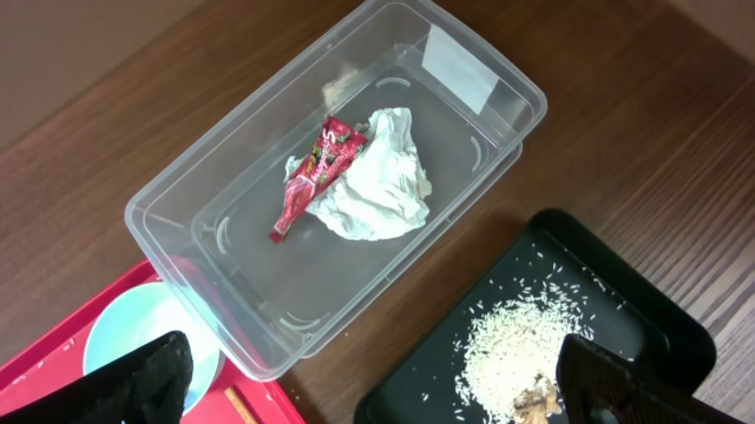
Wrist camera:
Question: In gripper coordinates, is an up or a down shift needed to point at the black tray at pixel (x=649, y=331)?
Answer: down

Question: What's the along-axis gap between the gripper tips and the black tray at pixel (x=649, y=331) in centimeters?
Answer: 21.2 cm

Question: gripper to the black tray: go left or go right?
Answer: right

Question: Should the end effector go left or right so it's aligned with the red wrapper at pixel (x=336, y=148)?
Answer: left

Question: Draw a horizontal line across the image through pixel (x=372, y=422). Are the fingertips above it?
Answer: yes

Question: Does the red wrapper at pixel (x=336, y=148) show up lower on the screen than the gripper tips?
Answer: no

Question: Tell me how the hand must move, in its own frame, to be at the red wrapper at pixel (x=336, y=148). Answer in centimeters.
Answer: left 3.9 cm, down 3.0 cm, forward 29.9 cm

